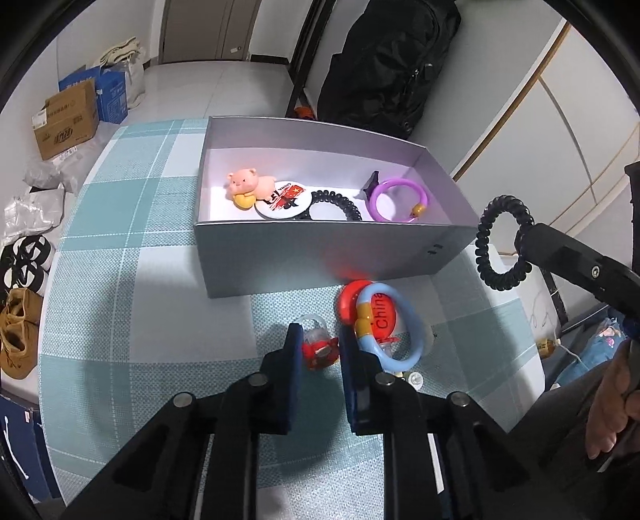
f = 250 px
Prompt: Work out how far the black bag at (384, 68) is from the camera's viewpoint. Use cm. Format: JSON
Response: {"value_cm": 31.8}

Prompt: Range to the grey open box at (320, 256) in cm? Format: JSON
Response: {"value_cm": 12.2}

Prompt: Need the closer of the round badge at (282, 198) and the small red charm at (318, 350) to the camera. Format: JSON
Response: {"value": "small red charm"}

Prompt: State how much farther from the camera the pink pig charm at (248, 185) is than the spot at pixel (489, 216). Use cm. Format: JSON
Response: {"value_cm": 4.4}

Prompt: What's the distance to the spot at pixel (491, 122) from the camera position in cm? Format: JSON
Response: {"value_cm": 28.0}

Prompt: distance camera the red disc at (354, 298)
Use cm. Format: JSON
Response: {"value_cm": 15.0}

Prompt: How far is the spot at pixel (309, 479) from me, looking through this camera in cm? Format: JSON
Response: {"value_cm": 9.4}

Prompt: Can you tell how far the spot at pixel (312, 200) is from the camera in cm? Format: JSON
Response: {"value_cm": 18.5}

